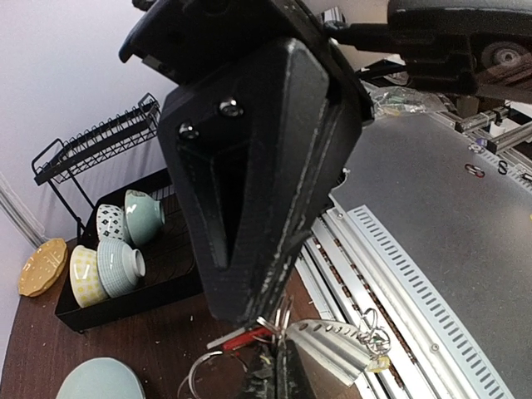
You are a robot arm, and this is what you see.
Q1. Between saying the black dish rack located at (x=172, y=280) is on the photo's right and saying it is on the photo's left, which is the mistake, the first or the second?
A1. The first

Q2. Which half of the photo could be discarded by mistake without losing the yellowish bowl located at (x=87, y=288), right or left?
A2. Right

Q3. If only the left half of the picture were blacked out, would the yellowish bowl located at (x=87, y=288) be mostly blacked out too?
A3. Yes

